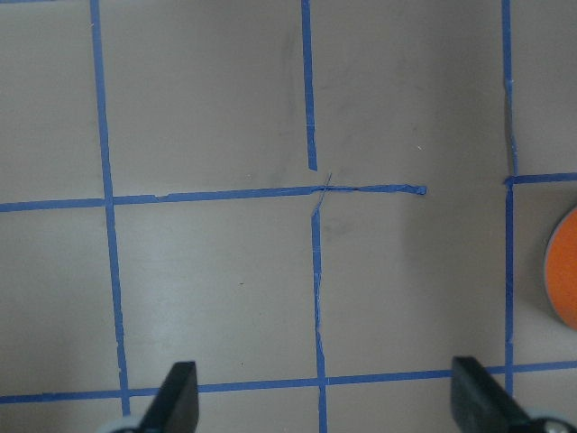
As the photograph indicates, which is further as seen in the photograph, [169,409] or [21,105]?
[21,105]

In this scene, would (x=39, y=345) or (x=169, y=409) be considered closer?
(x=169, y=409)

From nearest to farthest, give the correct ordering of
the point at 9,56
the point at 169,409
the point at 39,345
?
the point at 169,409
the point at 9,56
the point at 39,345

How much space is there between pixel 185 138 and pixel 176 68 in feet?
0.265

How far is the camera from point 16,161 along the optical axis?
0.488 meters

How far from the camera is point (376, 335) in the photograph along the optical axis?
51.9 centimetres

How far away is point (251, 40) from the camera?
0.482m

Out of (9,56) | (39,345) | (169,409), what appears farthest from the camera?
(39,345)

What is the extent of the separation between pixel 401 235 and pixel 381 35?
0.776ft

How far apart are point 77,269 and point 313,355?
0.305 metres

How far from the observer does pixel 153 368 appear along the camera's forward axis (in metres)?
0.515

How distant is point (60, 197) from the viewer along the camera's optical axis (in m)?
0.493

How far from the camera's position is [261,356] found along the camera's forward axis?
517mm

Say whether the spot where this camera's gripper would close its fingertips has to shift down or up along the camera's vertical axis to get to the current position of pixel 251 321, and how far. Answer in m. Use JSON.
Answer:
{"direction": "down", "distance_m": 0.069}

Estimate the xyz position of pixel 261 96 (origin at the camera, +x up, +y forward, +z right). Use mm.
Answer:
(142, 488, -33)

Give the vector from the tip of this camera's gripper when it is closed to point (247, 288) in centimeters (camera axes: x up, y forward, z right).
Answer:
(-2.8, 34.9, -6.3)

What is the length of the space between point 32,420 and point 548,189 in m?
0.697

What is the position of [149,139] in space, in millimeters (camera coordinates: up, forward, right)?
(92, 490, -164)

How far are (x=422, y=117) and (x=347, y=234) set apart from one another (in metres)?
0.165

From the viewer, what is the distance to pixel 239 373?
20.41 inches

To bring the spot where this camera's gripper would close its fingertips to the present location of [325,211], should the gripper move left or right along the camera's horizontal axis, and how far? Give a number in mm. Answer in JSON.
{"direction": "right", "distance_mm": 30}

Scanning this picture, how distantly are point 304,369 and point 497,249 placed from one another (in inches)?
11.02

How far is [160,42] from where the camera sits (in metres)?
0.480

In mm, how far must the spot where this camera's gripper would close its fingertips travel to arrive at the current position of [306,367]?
382

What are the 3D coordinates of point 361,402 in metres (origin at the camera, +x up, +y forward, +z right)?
(-0.232, 0.526, 0.091)

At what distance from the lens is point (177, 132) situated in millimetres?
490
